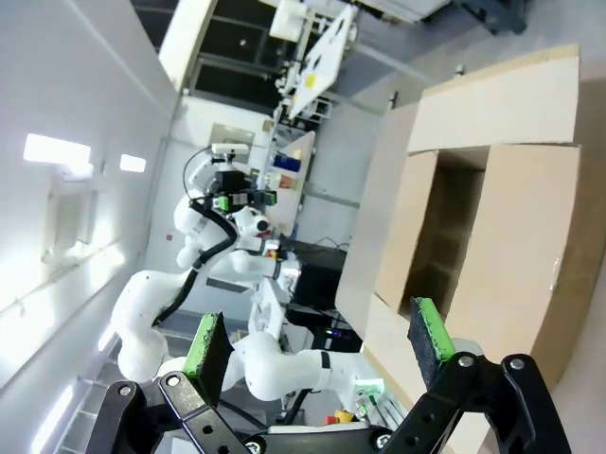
Tell me how far it is between the surface at column 499, row 124 and the surface at column 462, row 179. Use m.

about 0.200m

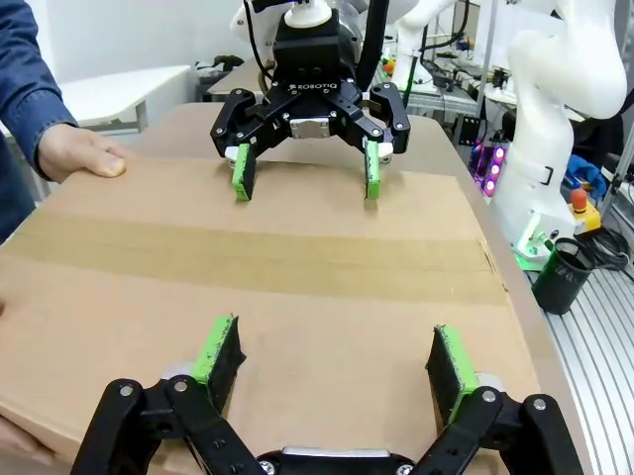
Tell me how far it is between the surface at column 587, row 384 and the surface at column 365, row 126. Use m.

about 0.467m

